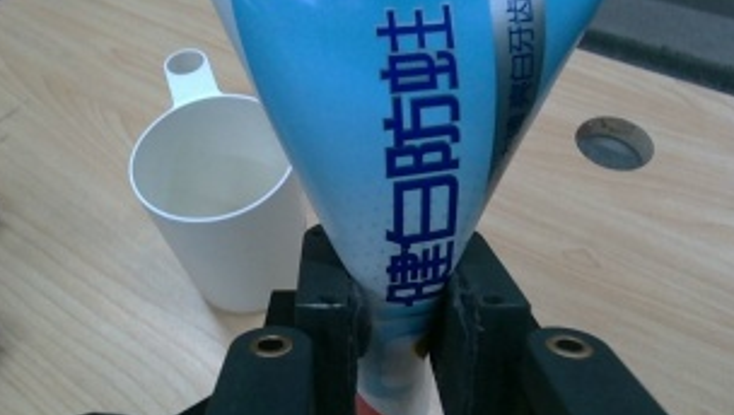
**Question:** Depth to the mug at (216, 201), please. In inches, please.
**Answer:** 11.2

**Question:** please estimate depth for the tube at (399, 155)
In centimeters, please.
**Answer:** 6.9

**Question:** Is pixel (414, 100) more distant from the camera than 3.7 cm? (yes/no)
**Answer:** yes

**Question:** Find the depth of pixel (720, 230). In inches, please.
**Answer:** 12.5

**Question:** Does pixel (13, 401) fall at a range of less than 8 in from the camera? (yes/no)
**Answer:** no

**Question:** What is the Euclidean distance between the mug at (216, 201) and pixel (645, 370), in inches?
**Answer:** 9.4

